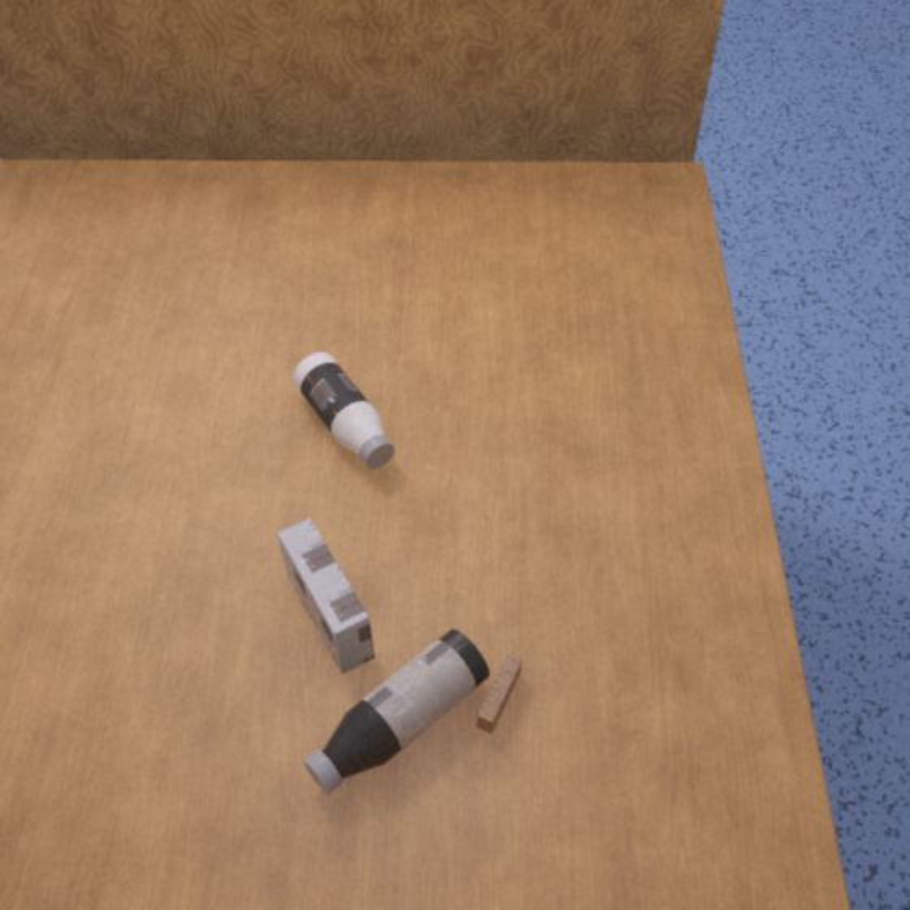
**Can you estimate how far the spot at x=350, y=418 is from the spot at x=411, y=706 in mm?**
287

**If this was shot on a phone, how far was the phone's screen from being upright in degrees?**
52

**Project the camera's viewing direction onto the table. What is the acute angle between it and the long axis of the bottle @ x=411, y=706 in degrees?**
49

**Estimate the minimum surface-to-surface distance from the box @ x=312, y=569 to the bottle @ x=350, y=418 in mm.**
97

